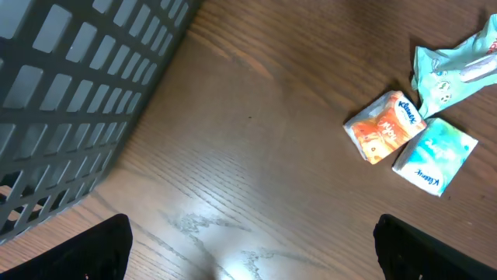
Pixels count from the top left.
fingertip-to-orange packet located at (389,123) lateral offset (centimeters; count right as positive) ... +15.1
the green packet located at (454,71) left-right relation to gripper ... right
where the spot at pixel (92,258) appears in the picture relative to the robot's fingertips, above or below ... below
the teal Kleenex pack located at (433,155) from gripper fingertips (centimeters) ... 26.8
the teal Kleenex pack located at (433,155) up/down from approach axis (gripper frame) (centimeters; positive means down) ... +6.2
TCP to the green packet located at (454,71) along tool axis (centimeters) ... 19.7
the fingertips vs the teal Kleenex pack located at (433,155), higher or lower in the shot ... lower
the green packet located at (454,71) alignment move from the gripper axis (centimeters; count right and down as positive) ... [+21.5, -2.3]
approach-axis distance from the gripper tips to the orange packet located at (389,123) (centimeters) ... 18.2
